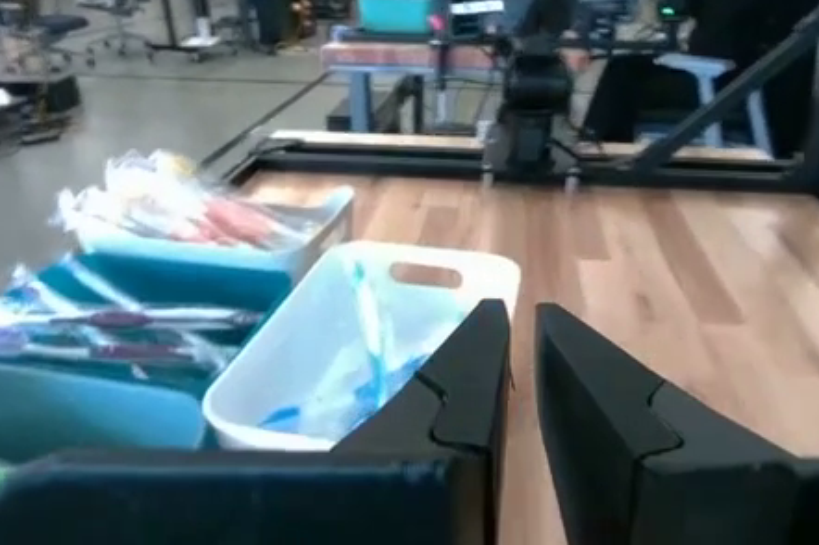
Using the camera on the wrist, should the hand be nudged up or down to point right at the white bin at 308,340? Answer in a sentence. To face the white bin at 308,340 head-on, the arm should shift in its camera frame down.
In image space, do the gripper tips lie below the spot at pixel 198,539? No.
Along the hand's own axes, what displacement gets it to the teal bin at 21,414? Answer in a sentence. Relative to the gripper's fingertips, the teal bin at 21,414 is positioned 25.6 cm to the left, 14.9 cm down and 17.5 cm forward.
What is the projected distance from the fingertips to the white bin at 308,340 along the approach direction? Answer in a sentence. Projected onto the approach axis, the distance from the fingertips to the white bin at 308,340 comes to 25.7 cm.
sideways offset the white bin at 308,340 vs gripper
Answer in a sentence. The arm's lateral step to align the jaws with the white bin at 308,340 is 11.7 cm to the left.
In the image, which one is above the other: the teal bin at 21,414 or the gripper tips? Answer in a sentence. The gripper tips appear above the teal bin at 21,414 in the image.
